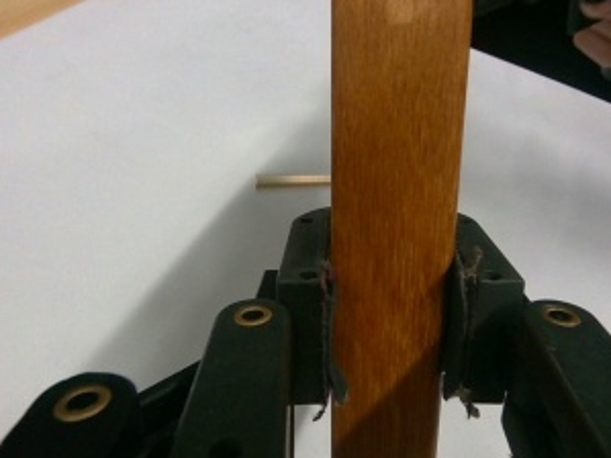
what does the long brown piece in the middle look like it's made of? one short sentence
it looks like it's made of varnished wood.
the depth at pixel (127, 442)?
About 2.3 in
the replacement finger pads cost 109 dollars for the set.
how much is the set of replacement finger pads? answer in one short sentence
the set costs 109 dollars.
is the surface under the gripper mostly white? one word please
yes
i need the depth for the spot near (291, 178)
About 11.7 in
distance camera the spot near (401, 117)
About 3.1 in
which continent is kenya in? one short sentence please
kenya is in africa.
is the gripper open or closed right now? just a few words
closed around something
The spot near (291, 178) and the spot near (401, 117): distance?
About 8.6 in
